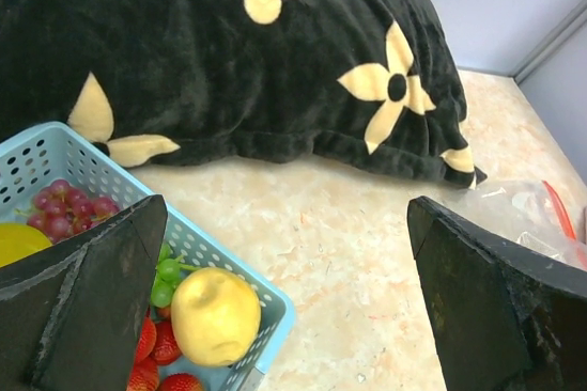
far object the blue basket vs the yellow fruit at x=216, y=307: the blue basket
required jaw opening for the yellow fruit at x=216, y=307: 72 millimeters
spatial distance the blue basket at x=45, y=153 to the yellow fruit at x=216, y=307: 228 millimeters
